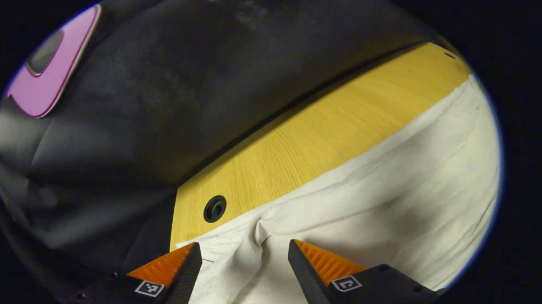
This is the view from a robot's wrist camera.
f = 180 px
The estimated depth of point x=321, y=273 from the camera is 82 millimetres.
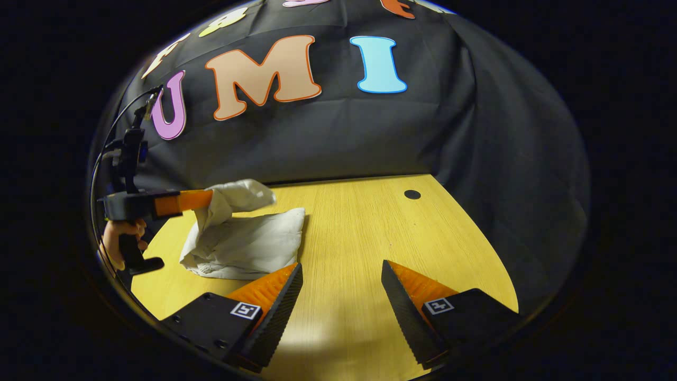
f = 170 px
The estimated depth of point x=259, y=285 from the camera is 99 millimetres.
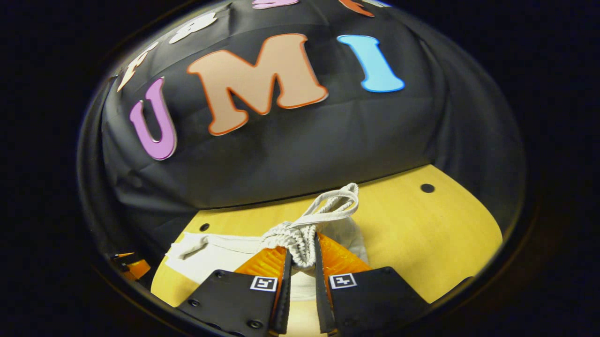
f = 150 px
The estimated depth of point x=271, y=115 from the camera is 382 millimetres.
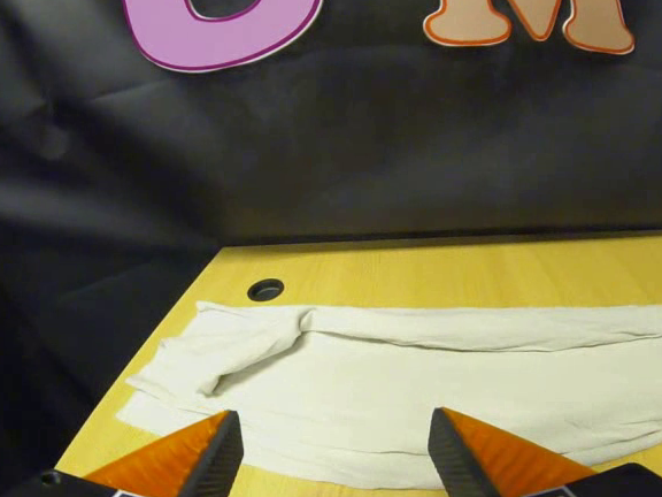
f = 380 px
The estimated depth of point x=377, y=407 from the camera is 312 millimetres.
